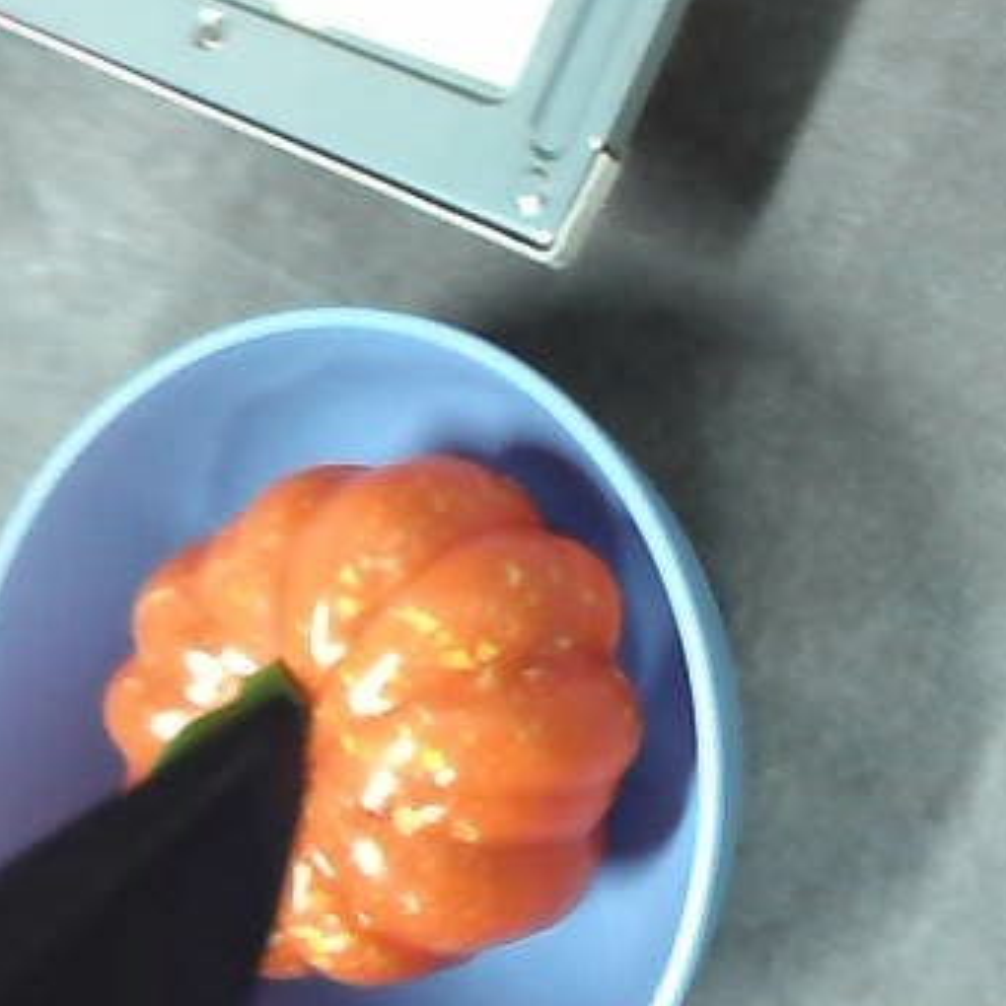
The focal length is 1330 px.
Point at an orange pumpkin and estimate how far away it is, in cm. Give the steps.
Pixel: (448, 631)
Opposite edges: (249, 510), (547, 922)
Apparent span = sqrt((547 - 249)^2 + (922 - 510)^2) = 508 px
Physical span ≈ 7.7 cm
Distance = focal length * physical span / apparent span = 1330 * 7.7 / 508 = 20.2 cm
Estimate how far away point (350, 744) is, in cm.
18.9
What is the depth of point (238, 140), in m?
0.285
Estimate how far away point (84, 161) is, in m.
0.300
